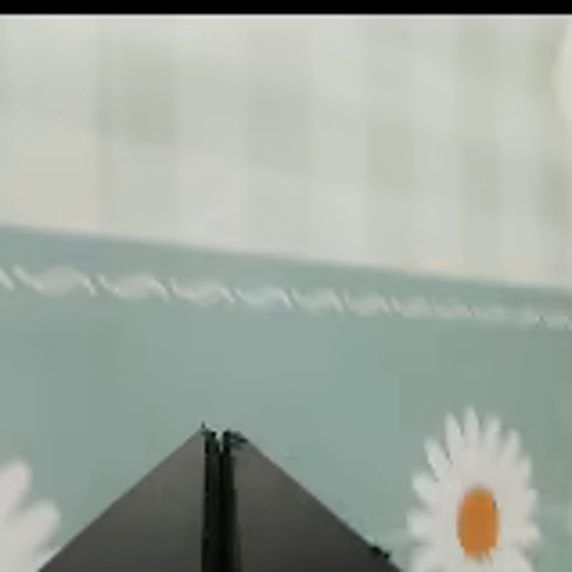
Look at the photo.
Point (361, 343) sits 43.2 centimetres from the camera.
Looking through the camera, point (411, 480) is about 44.7 centimetres away.
Going straight from point (555, 102) to point (411, 480) covers 26.3 centimetres.
Measured point to point, point (84, 88) and point (361, 343) are 18.3 centimetres apart.
